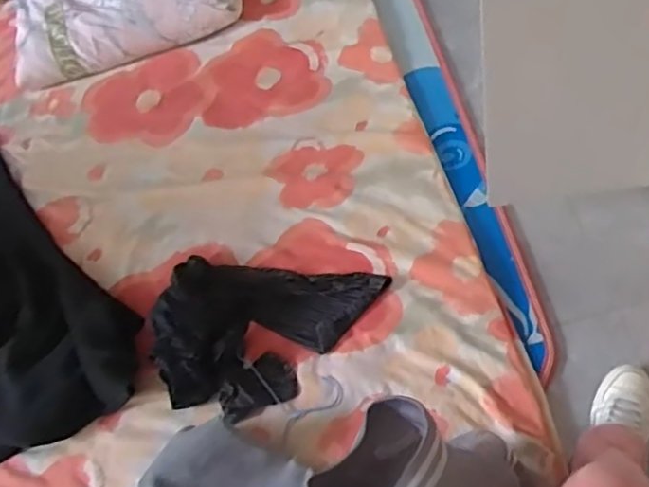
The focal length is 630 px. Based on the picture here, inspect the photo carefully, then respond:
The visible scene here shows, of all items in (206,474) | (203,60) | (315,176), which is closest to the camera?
(206,474)

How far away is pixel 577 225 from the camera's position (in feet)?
3.93

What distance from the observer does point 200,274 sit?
1.28 m

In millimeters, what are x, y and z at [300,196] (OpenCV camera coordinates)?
(-49, -102, 1396)

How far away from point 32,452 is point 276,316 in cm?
51.5

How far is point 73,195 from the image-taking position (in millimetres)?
1562

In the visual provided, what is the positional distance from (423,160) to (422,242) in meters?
0.23

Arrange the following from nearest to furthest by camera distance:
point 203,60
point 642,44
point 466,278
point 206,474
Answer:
1. point 642,44
2. point 206,474
3. point 466,278
4. point 203,60

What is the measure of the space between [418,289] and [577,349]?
0.32 meters

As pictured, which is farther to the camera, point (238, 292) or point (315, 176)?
point (315, 176)

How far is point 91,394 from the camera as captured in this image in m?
1.25

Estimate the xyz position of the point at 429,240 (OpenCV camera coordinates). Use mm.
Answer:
(214, -7, 1266)

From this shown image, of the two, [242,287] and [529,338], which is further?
[242,287]

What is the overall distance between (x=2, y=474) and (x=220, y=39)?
1.12m

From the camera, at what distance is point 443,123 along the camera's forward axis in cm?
141.5

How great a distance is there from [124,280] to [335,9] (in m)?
0.85

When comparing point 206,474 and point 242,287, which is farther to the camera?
point 242,287

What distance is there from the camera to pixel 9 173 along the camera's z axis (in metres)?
1.73

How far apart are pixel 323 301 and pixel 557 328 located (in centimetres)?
45.1

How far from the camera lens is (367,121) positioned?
1457 millimetres

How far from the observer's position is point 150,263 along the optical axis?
4.647ft

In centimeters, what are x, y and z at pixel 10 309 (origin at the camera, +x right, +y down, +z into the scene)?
(-66.7, 14.1, 144.9)

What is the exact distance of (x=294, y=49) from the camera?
5.241 feet
